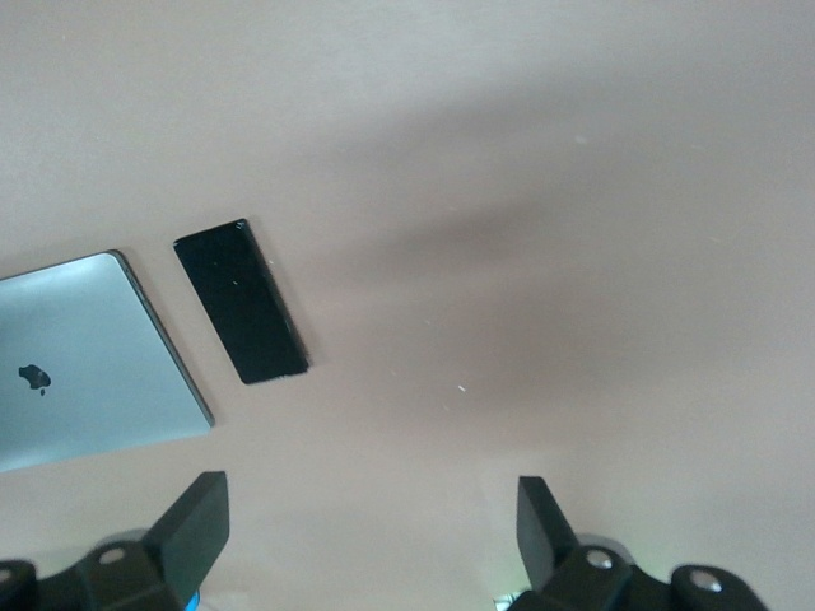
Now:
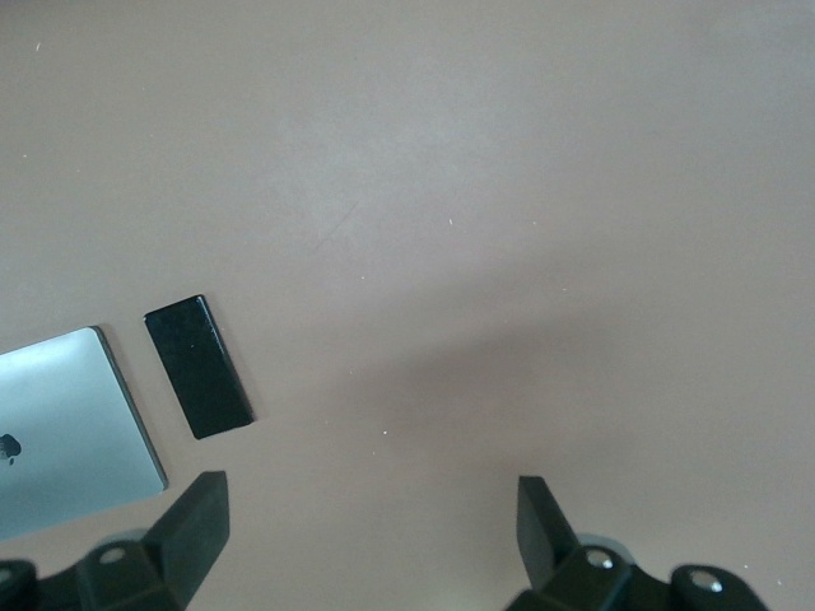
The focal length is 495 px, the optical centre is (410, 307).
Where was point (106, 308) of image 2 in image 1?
[128, 231]
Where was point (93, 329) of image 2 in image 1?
[113, 254]
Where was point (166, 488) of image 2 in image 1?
[213, 428]
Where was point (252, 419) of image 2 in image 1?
[309, 365]
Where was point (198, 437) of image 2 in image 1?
[245, 381]
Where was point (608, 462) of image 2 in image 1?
[712, 434]
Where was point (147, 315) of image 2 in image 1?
[177, 241]
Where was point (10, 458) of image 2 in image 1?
[41, 389]
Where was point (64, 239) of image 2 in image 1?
[61, 138]
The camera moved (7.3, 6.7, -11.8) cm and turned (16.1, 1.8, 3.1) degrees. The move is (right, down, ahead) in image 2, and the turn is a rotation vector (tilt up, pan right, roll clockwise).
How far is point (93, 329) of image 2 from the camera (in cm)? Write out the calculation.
In image 1: (113, 254)
Lens distortion: small
Corrected for the turn = (113, 254) rotated by (-16.1, -1.8, -3.1) degrees = (88, 412)
Disparity in y = 412 − 329 = 83 px
Pixels from centre = 412 − 307 = 105 px
Depth = (focal length × move down − pixels from centre × move ahead) / disparity = (495 × 6.7 − 105 × (-11.8)) / 83 = (3316.5 − (-1239)) / 83 = 4555.5 / 83 = 54.9 cm
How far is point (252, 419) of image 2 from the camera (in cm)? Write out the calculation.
In image 1: (309, 365)
Lens distortion: small
Corrected for the turn = (309, 365) rotated by (-16.1, -1.8, -3.1) degrees = (291, 522)
Disparity in y = 522 − 419 = 103 px
Pixels from centre = 522 − 307 = 215 px
Depth = (focal length × move down − pixels from centre × move ahead) / disparity = (495 × 6.7 − 215 × (-11.8)) / 103 = (3316.5 − (-2537)) / 103 = 5853.5 / 103 = 56.8 cm
